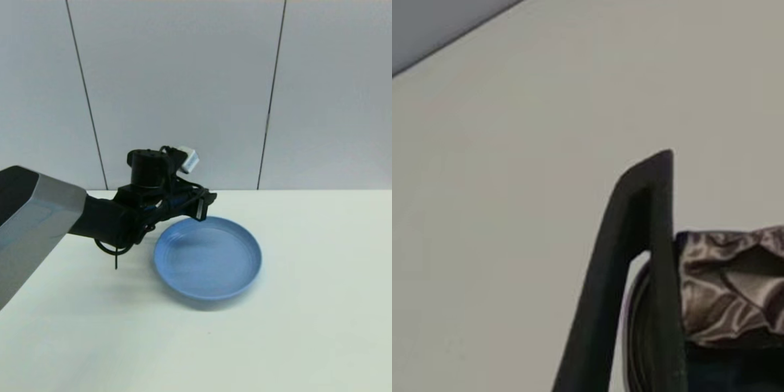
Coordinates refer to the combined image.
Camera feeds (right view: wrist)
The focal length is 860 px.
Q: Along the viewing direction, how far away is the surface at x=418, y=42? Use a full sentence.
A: The depth of the surface at x=418, y=42 is 230 mm.
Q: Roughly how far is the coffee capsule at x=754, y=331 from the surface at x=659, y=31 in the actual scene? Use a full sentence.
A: The coffee capsule at x=754, y=331 and the surface at x=659, y=31 sit about 150 mm from each other.
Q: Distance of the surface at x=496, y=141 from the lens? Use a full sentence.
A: In this image, the depth of the surface at x=496, y=141 is roughly 221 mm.
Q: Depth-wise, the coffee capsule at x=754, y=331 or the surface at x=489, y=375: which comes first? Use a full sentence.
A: Of the two, the coffee capsule at x=754, y=331 and the surface at x=489, y=375, the one nearest the camera is the coffee capsule at x=754, y=331.
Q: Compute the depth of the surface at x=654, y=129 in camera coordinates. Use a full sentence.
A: The camera is separated from the surface at x=654, y=129 by 220 mm.
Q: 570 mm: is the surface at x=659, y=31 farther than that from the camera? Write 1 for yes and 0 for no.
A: 0
